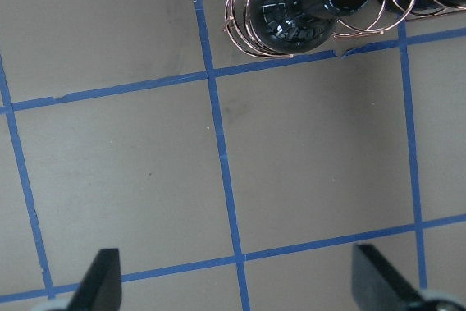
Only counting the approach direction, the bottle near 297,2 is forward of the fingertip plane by 5 in.
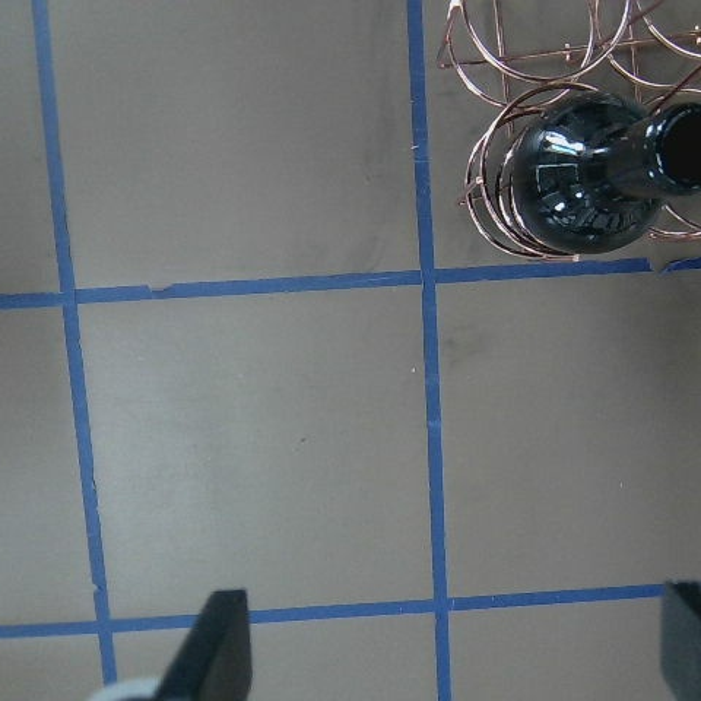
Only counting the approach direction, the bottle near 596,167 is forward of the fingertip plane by 5 in.
